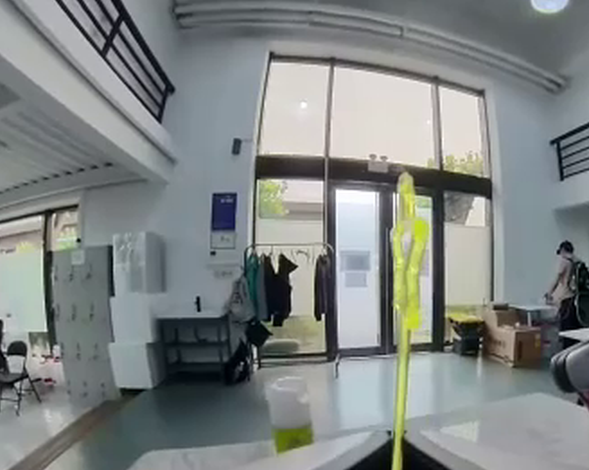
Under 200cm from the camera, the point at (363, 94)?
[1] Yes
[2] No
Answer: 2
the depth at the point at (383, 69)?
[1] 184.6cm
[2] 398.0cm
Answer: 2
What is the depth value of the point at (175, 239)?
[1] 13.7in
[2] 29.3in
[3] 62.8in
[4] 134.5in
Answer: 4
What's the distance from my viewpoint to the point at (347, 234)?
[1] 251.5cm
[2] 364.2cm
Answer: 2
